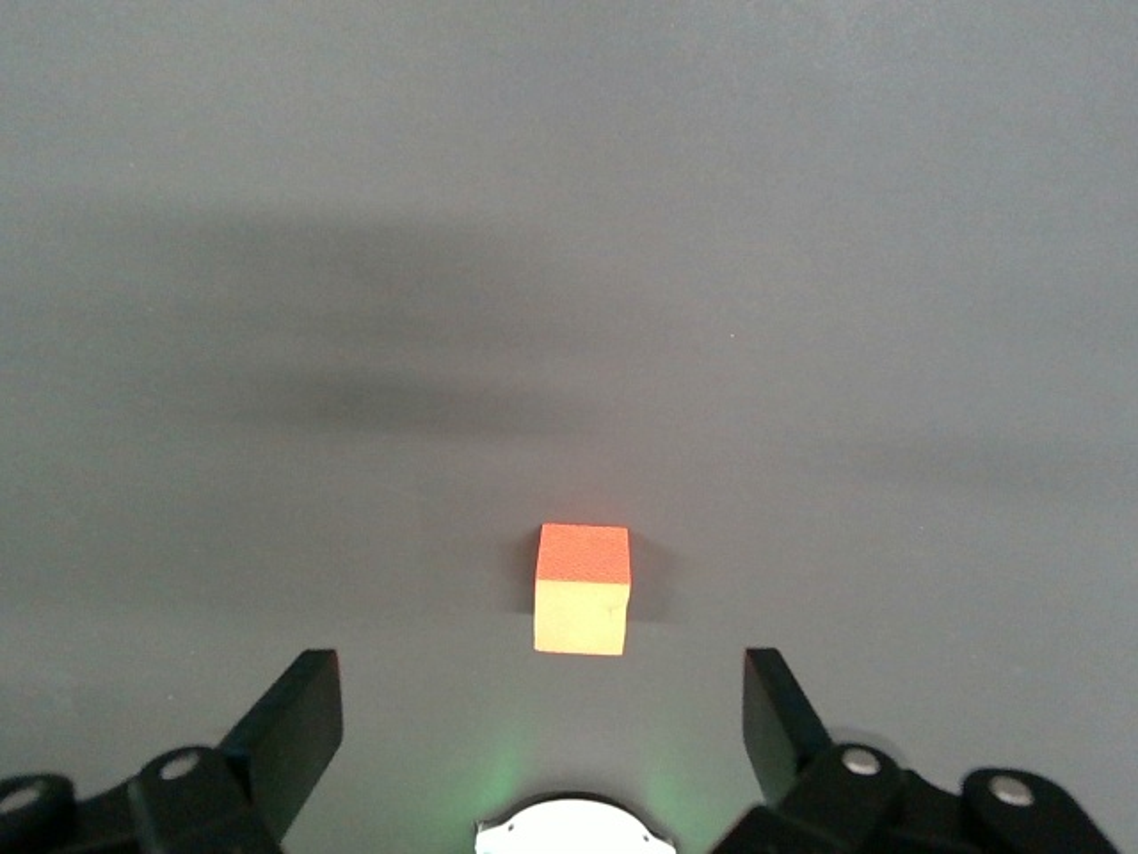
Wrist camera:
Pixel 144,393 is zero millimetres above the table.
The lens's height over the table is three hundred ninety-seven millimetres.
